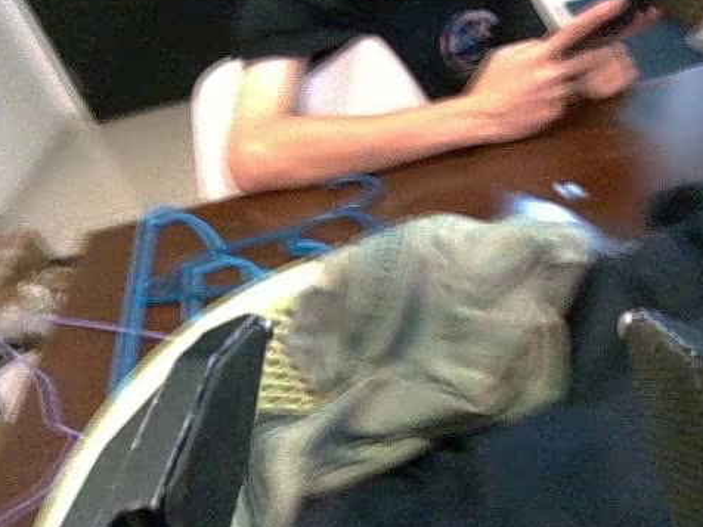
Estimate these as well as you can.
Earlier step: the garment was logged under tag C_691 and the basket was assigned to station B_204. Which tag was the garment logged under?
The garment was logged under tag C_691.

Estimate the distance between the camera and the pale green basket at (284, 383). In metres, please. Number only.
0.352

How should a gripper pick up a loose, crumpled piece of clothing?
Pinch a raised fold and lift gently.

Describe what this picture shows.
A blurry wrist-camera view shows dark gripper jaws around a crumpled grey-green garment by a pale yellow-green basket, with blue hangers on a brown table and a person in a dark shirt sitting behind it.

Estimate depth: the grey-green garment at (426, 307). In metres, please. Number only.
0.329

